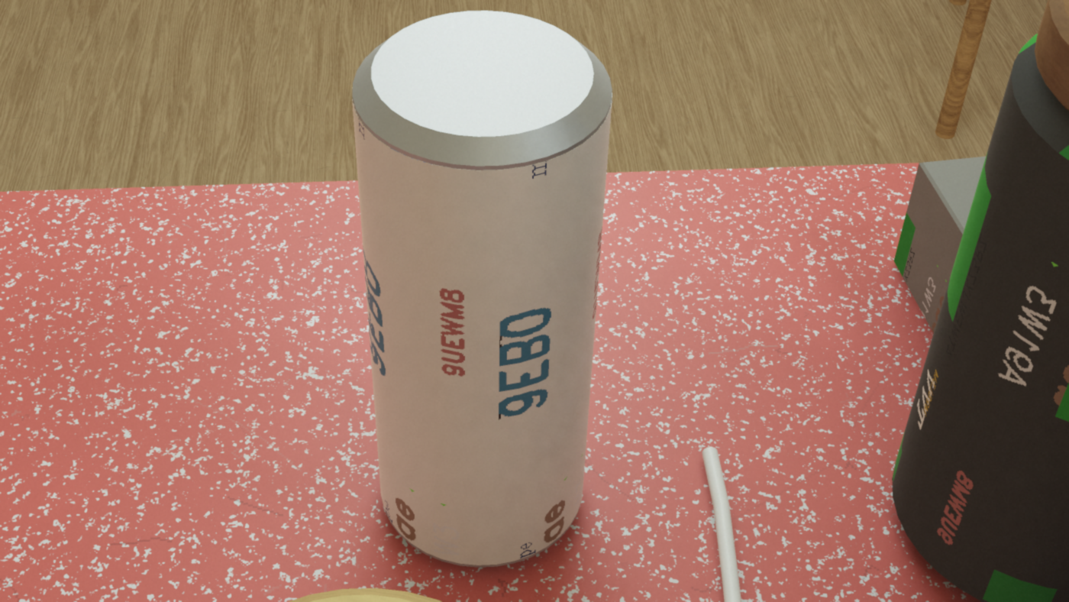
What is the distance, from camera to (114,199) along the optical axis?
471 mm

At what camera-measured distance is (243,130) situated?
207.0 cm

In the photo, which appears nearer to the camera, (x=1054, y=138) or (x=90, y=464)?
(x=1054, y=138)

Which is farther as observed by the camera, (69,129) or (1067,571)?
(69,129)

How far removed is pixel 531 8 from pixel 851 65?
1.683 feet

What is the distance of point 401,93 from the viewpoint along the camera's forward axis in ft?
0.940

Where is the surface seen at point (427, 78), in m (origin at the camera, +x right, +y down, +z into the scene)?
(-0.022, -0.045, 0.291)

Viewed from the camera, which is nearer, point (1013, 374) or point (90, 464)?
point (1013, 374)

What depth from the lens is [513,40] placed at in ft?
0.989

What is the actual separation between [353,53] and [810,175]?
1.801 meters

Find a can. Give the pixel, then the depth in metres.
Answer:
(482, 276), 0.296 metres

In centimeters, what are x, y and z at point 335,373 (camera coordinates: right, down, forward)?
(-5.7, 2.1, 41.6)

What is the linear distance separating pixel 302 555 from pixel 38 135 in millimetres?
1823

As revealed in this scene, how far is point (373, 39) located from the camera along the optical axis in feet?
7.385

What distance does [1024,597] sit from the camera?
34.9 centimetres

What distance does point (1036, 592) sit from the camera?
34.6 centimetres

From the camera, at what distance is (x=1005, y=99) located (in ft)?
0.988

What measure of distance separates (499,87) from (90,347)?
188mm
